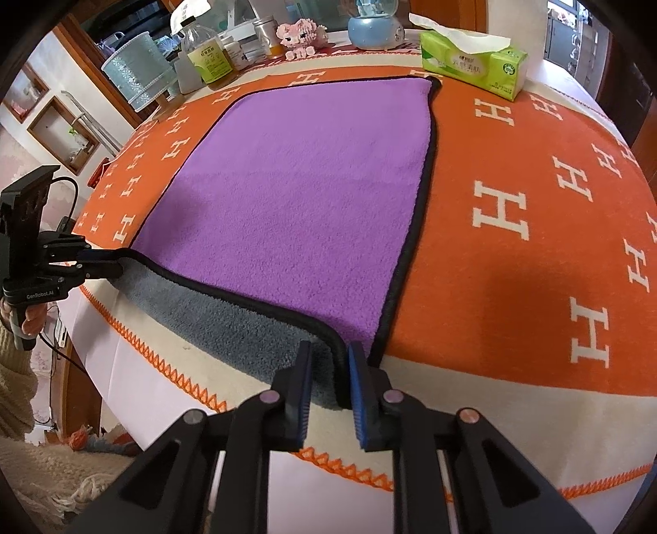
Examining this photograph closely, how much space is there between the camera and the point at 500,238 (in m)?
0.142

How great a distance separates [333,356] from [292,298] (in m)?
0.053

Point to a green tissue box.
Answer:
[472, 68]

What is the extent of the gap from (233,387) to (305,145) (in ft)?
0.703

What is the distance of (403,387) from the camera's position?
12.8 centimetres

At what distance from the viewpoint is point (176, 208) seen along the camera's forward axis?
0.762ft

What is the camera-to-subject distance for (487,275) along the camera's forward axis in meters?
0.136

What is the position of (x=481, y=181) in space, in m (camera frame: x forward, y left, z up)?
(0.160, -0.120, 0.079)

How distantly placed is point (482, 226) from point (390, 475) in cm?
17.0

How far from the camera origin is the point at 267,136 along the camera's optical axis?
0.233 m

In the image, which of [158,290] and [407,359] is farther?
[158,290]

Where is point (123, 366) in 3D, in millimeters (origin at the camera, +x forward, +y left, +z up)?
(187, 216, -88)

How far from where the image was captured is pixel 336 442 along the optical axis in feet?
0.411

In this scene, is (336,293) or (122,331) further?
(122,331)

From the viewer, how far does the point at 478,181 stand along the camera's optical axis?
6.31 inches

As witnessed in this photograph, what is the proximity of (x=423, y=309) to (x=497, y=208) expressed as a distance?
0.098m

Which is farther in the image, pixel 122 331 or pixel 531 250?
pixel 122 331

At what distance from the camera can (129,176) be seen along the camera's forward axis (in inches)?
13.46
